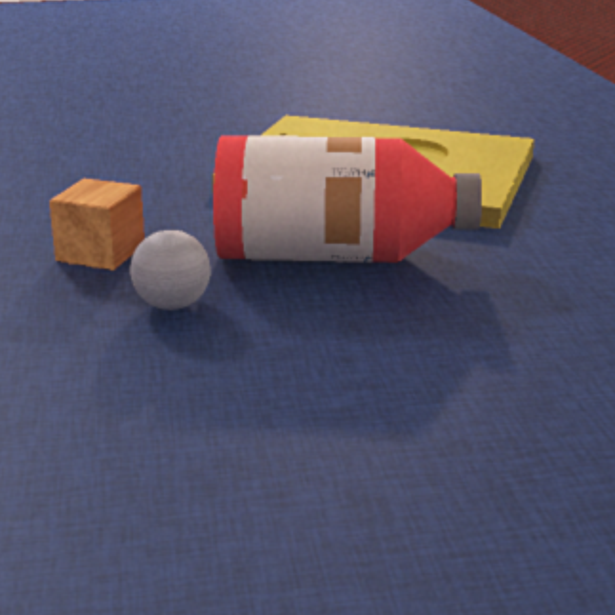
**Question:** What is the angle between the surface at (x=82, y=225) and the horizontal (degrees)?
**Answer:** 90

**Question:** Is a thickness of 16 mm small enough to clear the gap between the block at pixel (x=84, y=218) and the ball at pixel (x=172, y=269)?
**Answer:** Yep

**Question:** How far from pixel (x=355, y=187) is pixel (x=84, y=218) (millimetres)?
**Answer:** 147

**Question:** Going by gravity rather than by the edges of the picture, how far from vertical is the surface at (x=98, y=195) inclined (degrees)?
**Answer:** 89

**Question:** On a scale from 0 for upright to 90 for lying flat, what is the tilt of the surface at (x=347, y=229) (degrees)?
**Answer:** 7

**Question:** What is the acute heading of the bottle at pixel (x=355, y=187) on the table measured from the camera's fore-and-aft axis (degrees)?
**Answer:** 88

